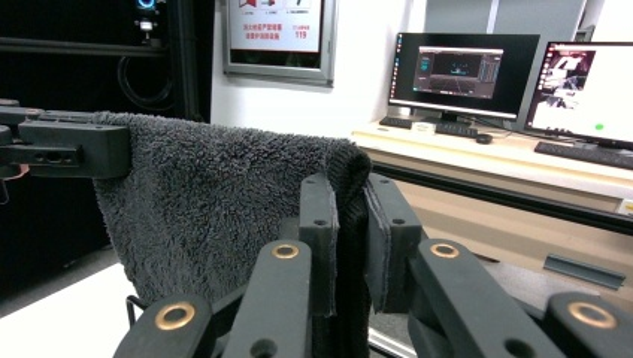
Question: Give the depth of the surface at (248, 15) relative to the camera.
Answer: 151.8 cm.

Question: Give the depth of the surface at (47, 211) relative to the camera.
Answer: 137.0 cm.

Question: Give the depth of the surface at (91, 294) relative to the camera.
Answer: 56.9 cm.

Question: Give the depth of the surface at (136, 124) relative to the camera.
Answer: 15.5 cm.

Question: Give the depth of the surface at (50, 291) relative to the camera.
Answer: 140.8 cm.

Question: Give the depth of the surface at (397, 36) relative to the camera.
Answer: 163.0 cm.

